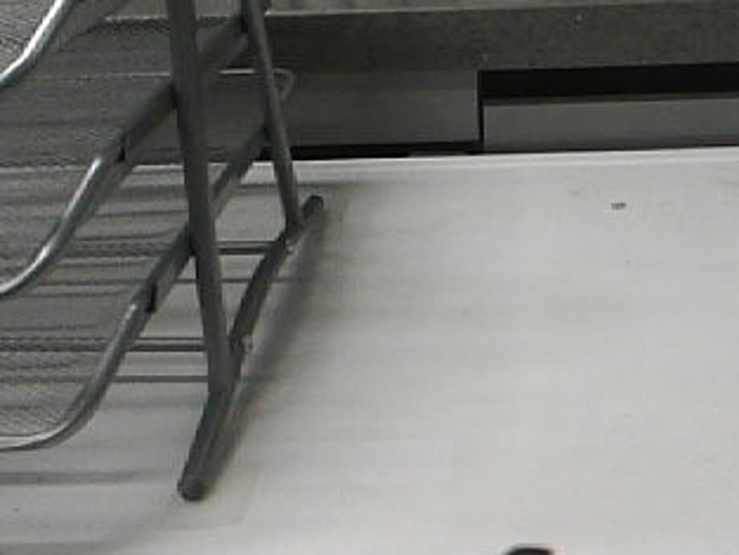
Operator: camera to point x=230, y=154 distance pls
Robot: 58.2 centimeters
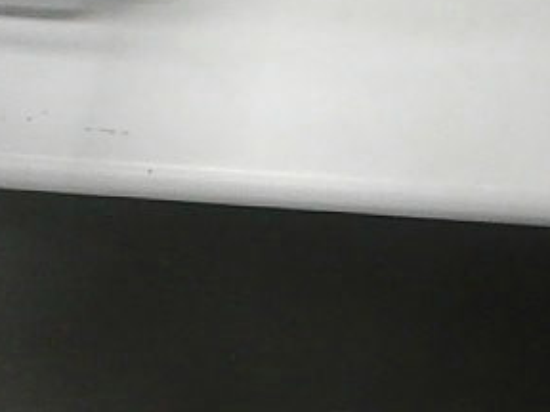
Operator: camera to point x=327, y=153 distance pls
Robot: 42.9 centimeters
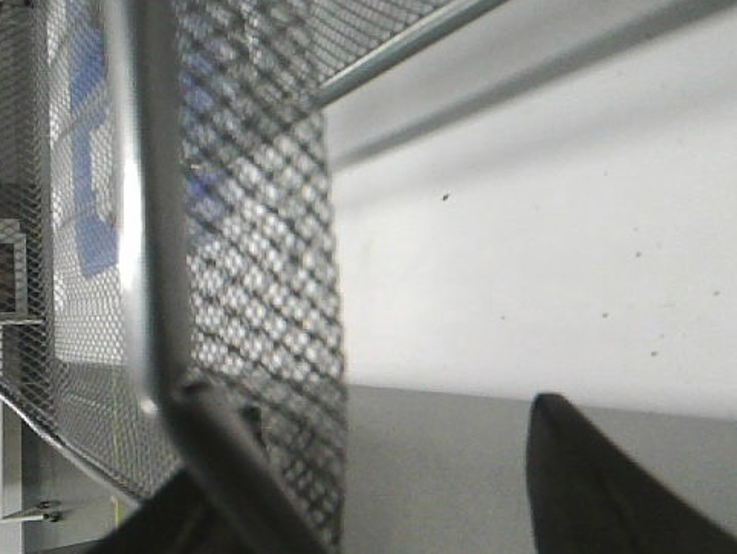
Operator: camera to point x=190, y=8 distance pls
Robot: 9.6 centimeters
